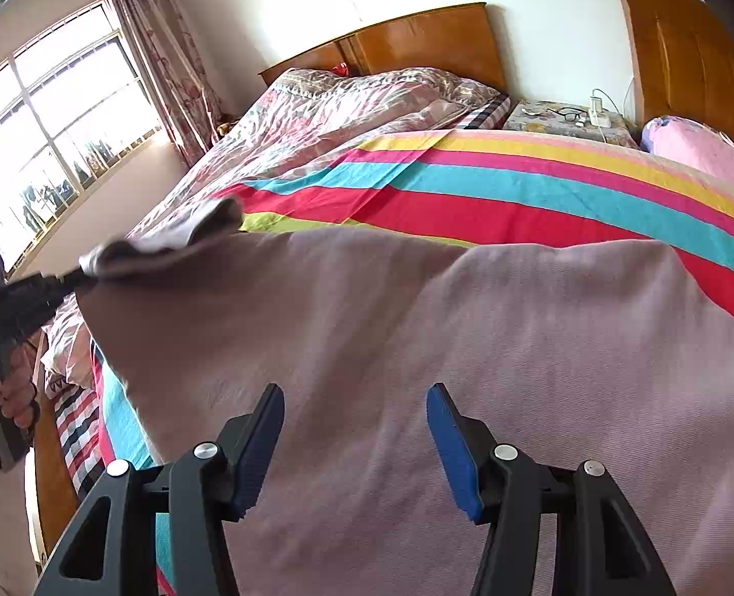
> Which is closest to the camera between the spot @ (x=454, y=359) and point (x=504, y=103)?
spot @ (x=454, y=359)
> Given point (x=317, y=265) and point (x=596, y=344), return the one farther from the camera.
point (x=317, y=265)
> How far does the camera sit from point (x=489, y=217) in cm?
24.0
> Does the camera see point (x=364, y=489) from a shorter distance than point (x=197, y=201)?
yes
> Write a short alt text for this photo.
A large piece of fabric is spread over a bed while a gripper on the left holds up one corner of it.
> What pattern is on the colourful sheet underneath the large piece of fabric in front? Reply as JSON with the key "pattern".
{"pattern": "stripes"}
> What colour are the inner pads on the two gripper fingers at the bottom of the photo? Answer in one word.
Blue
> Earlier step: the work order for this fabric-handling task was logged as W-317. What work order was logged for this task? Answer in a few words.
Work order W-317
